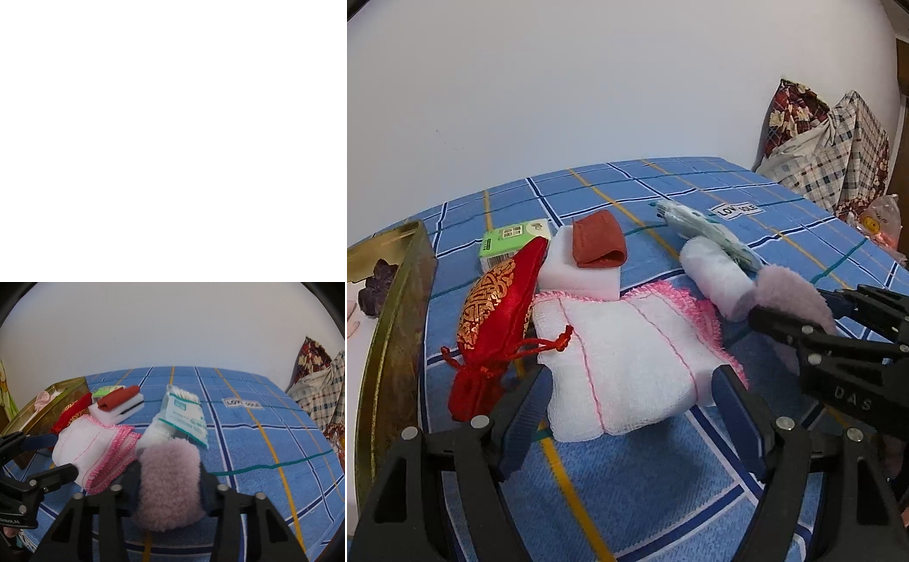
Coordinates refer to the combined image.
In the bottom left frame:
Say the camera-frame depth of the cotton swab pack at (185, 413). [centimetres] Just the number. 16.6
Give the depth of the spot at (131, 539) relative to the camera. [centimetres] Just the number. 8.5
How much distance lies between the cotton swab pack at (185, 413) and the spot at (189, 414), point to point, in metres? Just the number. 0.008
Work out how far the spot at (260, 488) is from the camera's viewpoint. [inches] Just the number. 4.5
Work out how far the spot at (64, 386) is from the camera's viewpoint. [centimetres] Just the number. 32.0
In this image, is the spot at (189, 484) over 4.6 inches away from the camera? no
